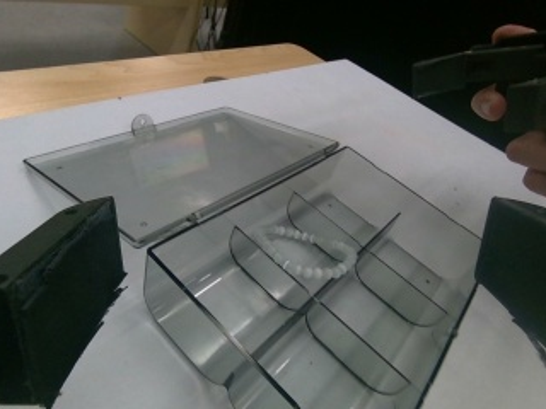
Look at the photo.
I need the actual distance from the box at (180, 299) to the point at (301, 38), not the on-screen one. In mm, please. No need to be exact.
Approx. 1208 mm
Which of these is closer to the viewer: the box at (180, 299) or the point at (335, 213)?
The box at (180, 299)
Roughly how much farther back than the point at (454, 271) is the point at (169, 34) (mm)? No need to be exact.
Approx. 1547 mm
